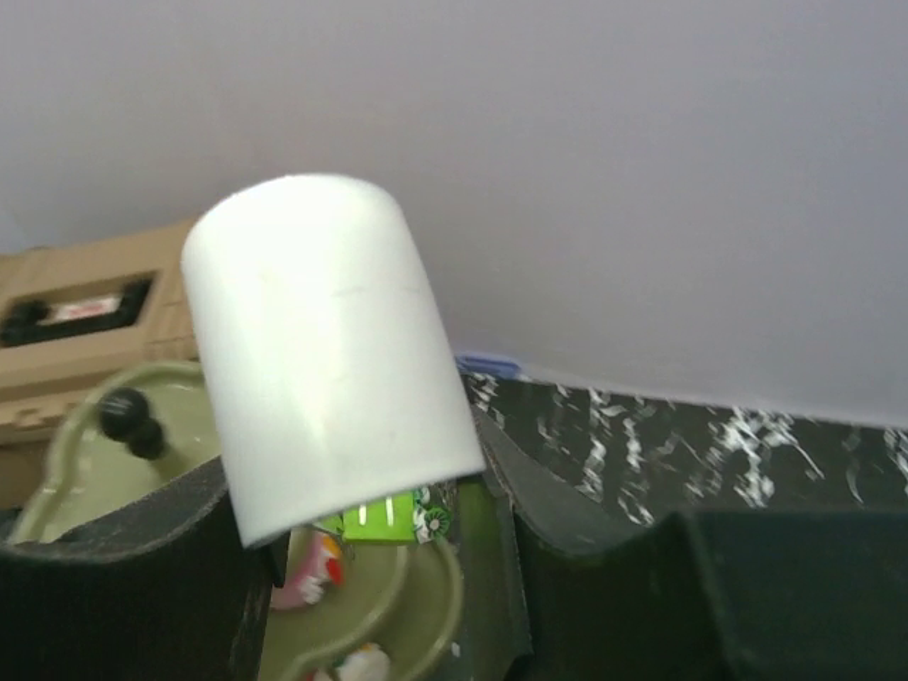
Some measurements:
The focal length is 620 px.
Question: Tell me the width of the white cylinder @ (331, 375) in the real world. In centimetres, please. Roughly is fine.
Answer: 4

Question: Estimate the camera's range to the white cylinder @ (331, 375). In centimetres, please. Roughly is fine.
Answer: 10

